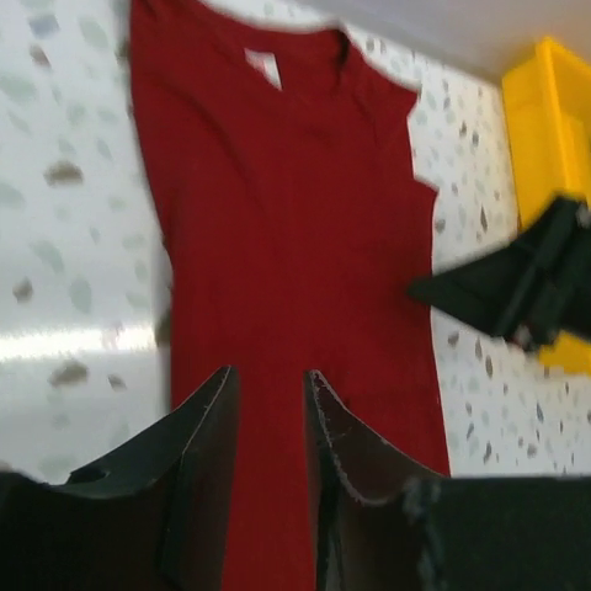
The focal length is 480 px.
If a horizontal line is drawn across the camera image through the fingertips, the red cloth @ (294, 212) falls above it.
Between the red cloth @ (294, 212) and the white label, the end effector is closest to the red cloth.
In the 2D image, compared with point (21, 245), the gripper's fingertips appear lower.
